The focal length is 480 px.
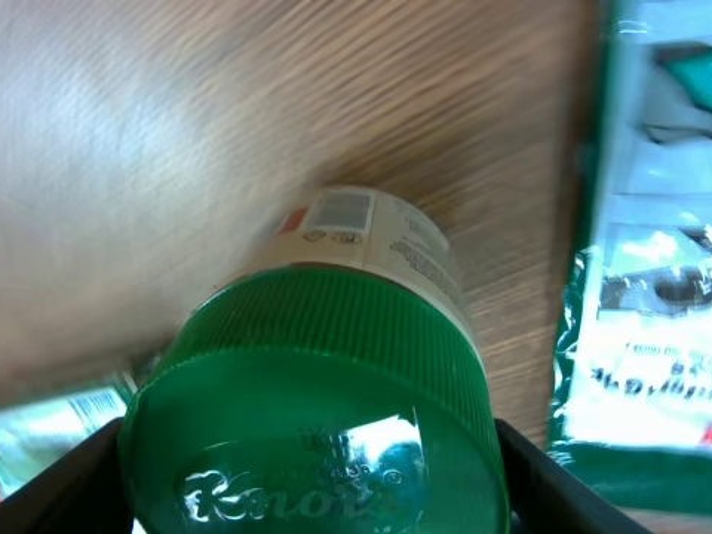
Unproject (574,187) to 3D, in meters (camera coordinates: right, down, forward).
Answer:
(0.067, -0.025, 0.156)

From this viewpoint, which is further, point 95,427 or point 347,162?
point 95,427

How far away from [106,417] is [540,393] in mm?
174

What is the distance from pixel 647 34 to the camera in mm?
123

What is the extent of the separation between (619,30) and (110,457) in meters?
0.147

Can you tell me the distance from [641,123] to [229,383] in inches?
4.92

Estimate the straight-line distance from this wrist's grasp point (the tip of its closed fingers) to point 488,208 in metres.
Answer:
0.100

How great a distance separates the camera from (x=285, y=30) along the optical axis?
0.460 feet

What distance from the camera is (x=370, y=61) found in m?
0.143

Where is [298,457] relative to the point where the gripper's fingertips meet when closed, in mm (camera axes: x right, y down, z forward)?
(1, -7, -25)

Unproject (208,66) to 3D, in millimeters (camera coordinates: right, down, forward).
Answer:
(-46, -63, 146)

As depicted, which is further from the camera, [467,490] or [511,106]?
[511,106]

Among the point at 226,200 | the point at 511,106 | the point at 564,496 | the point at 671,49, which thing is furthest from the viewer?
the point at 226,200

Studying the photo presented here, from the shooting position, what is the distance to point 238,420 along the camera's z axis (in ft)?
0.225

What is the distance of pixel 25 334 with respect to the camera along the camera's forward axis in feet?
0.690

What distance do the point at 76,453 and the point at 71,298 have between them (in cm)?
15.0

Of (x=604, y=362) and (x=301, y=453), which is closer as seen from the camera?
(x=301, y=453)

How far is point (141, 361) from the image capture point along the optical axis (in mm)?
210

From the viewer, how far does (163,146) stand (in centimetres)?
16.0

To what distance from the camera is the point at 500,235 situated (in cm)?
16.6

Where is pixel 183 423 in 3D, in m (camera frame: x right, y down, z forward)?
(-0.026, 0.023, 0.070)

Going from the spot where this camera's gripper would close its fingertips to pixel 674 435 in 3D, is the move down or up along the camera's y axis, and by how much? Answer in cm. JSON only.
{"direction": "down", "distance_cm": 2.4}

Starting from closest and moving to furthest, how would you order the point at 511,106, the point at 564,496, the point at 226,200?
the point at 564,496 → the point at 511,106 → the point at 226,200

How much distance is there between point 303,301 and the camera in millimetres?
75

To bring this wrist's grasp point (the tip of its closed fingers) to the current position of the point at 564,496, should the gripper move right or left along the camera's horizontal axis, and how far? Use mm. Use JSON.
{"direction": "right", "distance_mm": 37}

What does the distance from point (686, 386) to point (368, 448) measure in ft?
0.477

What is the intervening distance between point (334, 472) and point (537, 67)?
123 millimetres
